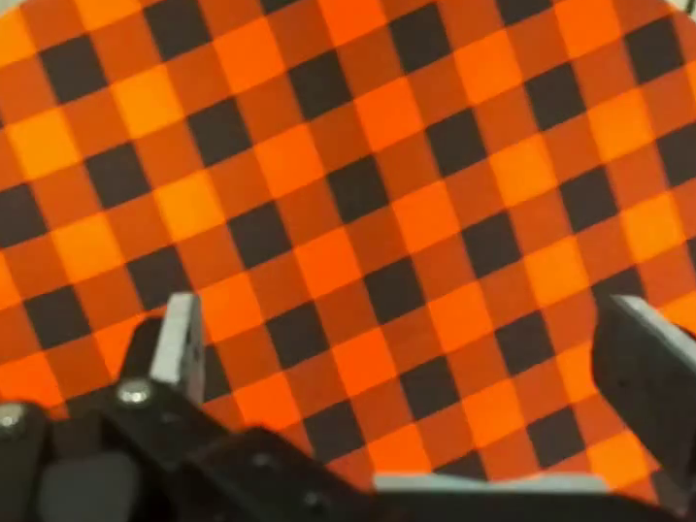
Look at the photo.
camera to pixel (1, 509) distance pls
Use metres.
0.086 metres from the camera.
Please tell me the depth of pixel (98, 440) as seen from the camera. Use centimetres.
Around 11.0 centimetres.
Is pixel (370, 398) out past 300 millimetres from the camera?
Yes
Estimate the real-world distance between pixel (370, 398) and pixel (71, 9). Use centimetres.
36.5 centimetres
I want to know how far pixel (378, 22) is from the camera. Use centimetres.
Maybe 52.1 centimetres.
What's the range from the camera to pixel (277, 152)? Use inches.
20.6 inches or so.
